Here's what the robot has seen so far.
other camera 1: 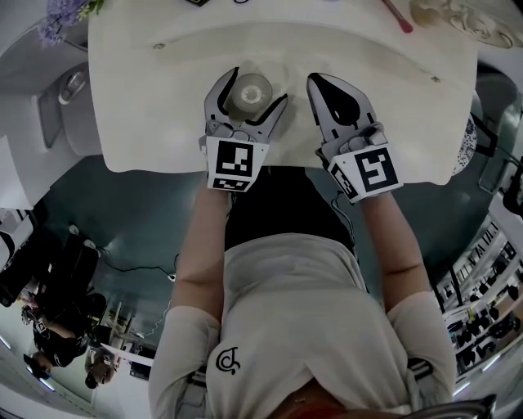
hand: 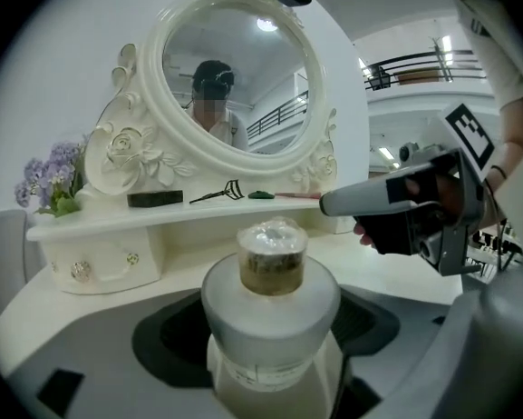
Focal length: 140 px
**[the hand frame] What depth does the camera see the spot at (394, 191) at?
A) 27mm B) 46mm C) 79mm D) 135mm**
C

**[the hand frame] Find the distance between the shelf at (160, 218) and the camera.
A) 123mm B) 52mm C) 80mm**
A

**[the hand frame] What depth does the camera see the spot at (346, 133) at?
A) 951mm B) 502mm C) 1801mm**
B

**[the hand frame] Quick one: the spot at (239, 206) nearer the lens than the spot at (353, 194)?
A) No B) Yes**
A

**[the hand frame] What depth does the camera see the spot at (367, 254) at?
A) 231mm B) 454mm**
A

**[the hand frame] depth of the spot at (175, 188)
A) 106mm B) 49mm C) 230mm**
C

